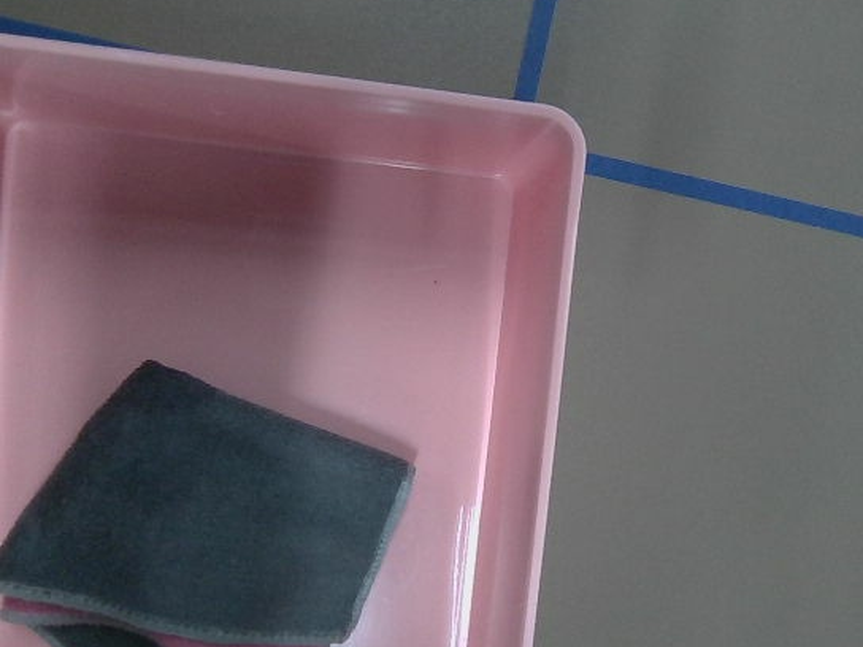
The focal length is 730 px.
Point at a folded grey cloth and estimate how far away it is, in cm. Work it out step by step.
Location: (207, 528)
Endpoints: (36, 495), (356, 622)
Size in the image = sqrt((356 - 36)^2 + (622 - 495)^2) = 344 px
True size ≈ 14.8 cm
Depth = focal length * true size / size in the image = 730 * 14.8 / 344 = 31.4 cm
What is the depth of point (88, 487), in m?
0.31
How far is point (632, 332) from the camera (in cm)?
35.5
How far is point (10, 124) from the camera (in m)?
0.31
